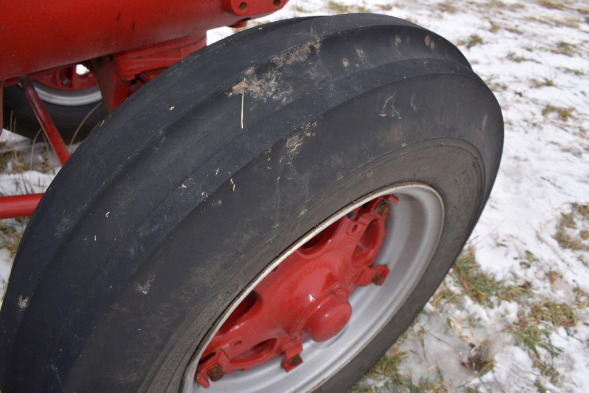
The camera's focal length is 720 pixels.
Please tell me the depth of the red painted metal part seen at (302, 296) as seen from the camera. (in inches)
The red painted metal part seen at (302, 296) sits about 38.4 in away.

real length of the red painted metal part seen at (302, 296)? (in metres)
close to 0.370 m

